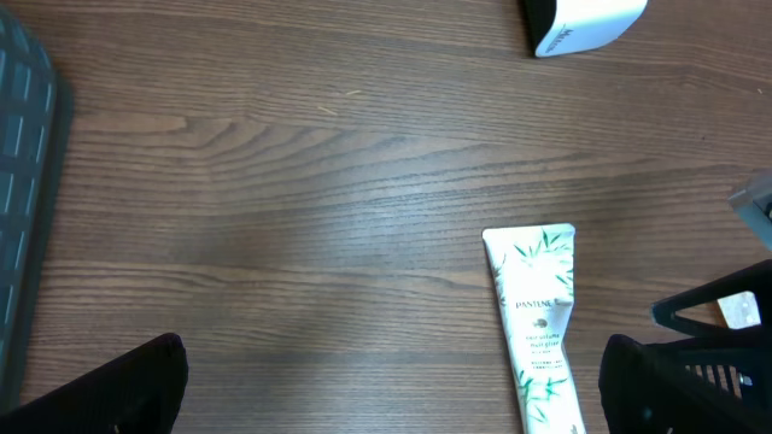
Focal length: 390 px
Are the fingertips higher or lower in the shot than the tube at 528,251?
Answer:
The fingertips are lower in the shot.
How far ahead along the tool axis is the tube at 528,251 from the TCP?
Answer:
24.0 centimeters ahead.
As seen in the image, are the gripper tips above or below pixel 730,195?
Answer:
In the image, the gripper tips are below pixel 730,195.
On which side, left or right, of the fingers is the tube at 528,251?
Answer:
Looks like right.
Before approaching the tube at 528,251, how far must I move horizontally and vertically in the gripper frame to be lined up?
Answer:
Shift 13.0 centimeters right and 11.4 centimeters down.
